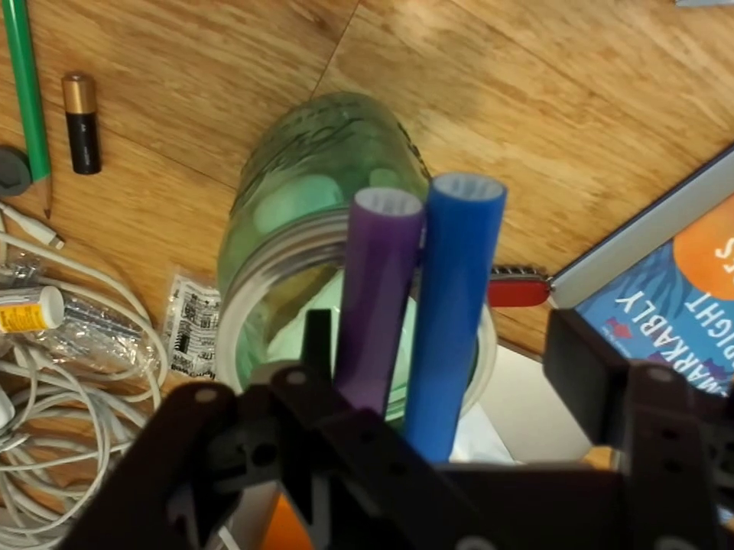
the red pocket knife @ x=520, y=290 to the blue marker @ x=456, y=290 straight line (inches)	9
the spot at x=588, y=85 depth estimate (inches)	12
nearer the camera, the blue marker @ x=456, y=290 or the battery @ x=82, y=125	blue marker
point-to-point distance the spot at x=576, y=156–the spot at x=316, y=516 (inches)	11
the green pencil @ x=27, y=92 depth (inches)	11
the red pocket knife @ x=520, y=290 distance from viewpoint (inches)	14
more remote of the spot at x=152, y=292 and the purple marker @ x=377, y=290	spot at x=152, y=292
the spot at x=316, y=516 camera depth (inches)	4
